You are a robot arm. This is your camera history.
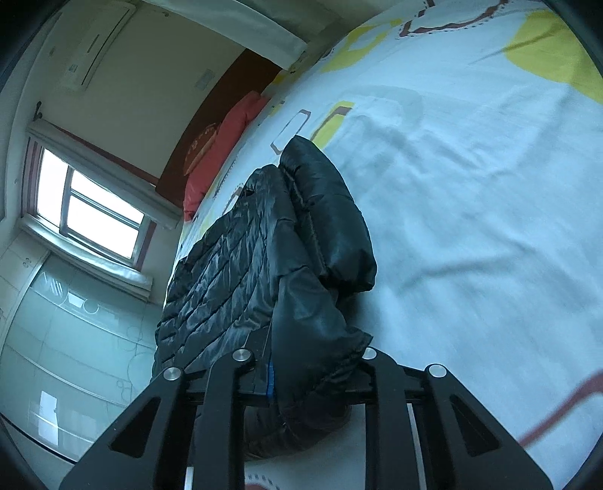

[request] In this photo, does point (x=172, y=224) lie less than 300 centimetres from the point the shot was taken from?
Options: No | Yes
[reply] Yes
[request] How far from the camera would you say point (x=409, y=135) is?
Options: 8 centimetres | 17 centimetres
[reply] 17 centimetres
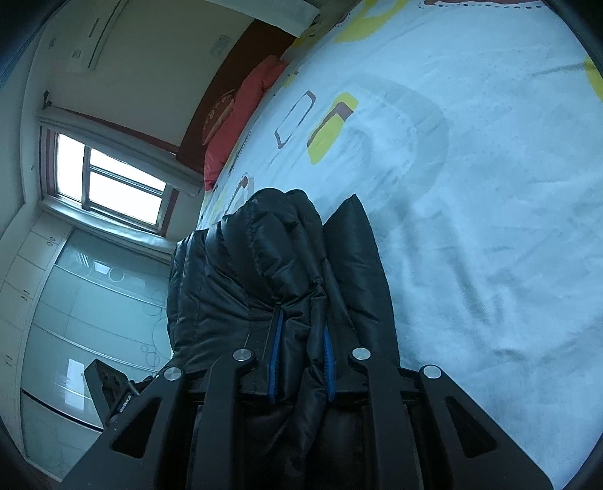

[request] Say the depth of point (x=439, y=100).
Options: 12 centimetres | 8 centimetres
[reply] 12 centimetres
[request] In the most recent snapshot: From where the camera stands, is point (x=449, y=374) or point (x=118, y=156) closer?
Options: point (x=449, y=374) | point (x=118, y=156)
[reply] point (x=449, y=374)
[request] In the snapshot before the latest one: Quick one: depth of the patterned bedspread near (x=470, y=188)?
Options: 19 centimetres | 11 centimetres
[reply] 11 centimetres
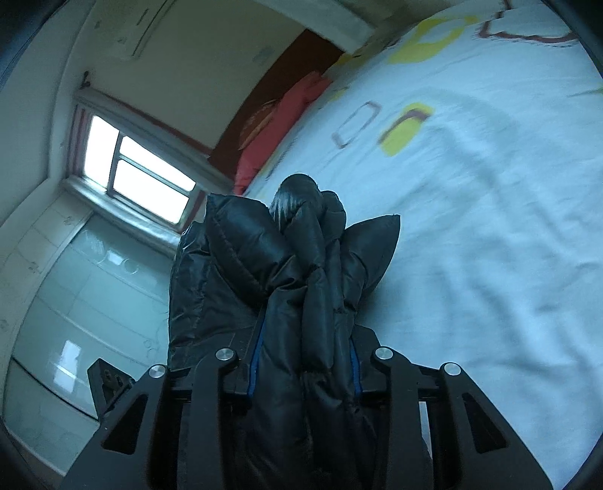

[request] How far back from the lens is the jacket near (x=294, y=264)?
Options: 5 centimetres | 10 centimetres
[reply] 10 centimetres
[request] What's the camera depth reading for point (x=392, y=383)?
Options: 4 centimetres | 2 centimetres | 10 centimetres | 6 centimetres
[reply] 6 centimetres
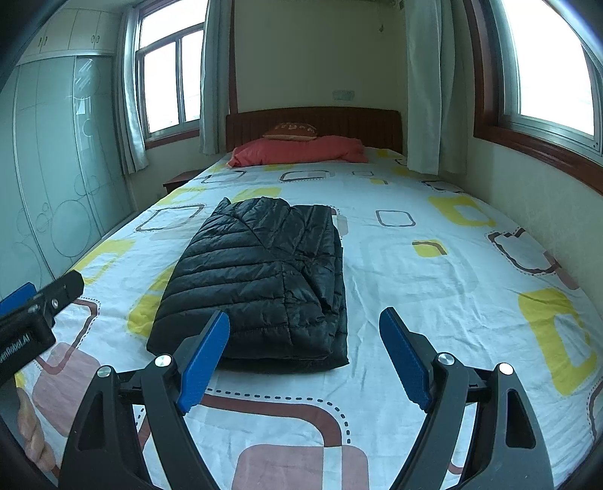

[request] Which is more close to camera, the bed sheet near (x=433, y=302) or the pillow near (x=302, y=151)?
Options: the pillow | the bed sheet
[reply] the bed sheet
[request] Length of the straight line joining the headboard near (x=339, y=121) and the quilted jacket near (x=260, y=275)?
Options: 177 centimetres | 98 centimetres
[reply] 177 centimetres
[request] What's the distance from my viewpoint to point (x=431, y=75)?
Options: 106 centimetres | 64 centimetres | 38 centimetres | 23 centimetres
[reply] 64 centimetres
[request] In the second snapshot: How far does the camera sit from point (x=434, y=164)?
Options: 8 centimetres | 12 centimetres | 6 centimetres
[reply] 12 centimetres
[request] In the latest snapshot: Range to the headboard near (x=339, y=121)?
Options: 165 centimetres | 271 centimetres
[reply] 165 centimetres
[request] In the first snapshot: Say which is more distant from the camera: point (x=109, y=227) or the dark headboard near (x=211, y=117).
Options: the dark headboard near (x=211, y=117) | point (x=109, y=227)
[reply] point (x=109, y=227)
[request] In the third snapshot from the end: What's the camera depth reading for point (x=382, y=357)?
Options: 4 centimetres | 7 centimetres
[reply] 7 centimetres
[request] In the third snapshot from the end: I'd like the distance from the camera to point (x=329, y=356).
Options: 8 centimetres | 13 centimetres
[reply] 8 centimetres
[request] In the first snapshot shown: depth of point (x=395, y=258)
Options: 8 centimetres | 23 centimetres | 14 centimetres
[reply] 14 centimetres
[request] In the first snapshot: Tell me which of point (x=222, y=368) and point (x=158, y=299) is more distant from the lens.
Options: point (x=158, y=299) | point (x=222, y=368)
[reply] point (x=158, y=299)
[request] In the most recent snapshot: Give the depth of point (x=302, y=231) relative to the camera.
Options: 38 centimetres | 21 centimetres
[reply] 38 centimetres
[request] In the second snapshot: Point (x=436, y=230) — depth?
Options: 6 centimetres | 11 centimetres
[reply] 11 centimetres
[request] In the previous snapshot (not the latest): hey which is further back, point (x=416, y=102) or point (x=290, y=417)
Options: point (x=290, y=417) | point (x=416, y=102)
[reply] point (x=416, y=102)
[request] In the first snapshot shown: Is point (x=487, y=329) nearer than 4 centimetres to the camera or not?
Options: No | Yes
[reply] No
